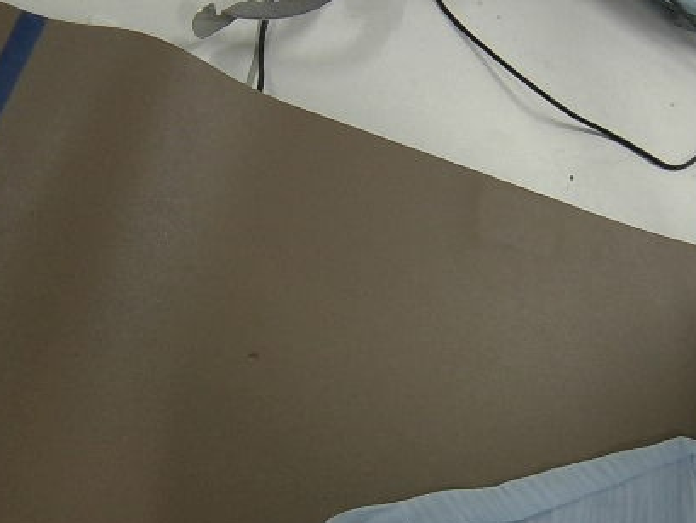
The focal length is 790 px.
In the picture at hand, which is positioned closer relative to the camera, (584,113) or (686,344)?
(686,344)

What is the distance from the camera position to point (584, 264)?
36.4 cm

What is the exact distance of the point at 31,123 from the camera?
0.321m

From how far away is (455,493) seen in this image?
300 millimetres

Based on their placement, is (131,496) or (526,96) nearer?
(131,496)

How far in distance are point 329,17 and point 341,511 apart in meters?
0.339

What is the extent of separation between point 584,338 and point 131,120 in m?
0.214

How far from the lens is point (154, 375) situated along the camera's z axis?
0.959 feet

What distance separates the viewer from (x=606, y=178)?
52.8 centimetres

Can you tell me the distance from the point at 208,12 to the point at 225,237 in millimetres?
196

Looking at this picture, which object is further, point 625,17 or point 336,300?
point 625,17

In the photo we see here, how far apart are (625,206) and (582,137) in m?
0.057

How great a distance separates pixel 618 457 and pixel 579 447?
0.018 metres

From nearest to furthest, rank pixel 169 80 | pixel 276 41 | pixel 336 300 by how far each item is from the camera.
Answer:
pixel 336 300, pixel 169 80, pixel 276 41

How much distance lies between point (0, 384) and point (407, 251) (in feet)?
0.538

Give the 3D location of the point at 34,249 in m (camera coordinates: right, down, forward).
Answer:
(-0.114, -0.004, 0.301)

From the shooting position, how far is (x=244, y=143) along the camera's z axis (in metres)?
0.343

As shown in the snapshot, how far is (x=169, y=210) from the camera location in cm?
32.1

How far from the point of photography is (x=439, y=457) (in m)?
0.307

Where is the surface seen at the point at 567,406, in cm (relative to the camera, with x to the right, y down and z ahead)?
(9.4, 6.2, 33.1)

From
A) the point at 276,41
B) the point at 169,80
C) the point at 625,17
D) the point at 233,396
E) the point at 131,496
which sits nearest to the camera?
the point at 131,496

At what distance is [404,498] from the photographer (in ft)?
0.972

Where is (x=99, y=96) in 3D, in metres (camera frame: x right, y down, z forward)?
(-0.099, -0.066, 0.334)
